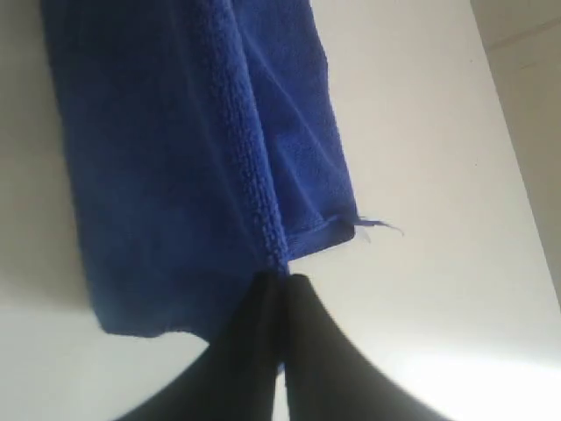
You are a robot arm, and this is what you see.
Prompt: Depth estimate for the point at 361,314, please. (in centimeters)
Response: 32.8

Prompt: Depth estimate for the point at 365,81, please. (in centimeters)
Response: 37.6

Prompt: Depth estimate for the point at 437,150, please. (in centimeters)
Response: 42.7

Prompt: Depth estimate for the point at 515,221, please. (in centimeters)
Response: 49.8

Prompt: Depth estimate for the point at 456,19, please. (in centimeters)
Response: 49.7

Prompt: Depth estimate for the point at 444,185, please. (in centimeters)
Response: 42.3

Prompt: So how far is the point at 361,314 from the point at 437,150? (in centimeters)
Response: 19.1

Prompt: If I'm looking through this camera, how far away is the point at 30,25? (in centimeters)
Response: 21.9

